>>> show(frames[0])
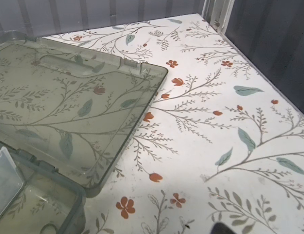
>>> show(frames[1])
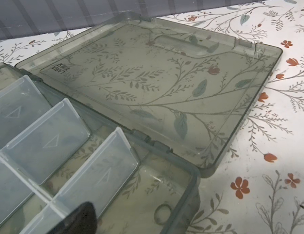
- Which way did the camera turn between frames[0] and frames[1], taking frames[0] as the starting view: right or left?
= left
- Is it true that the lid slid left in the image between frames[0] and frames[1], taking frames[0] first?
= no
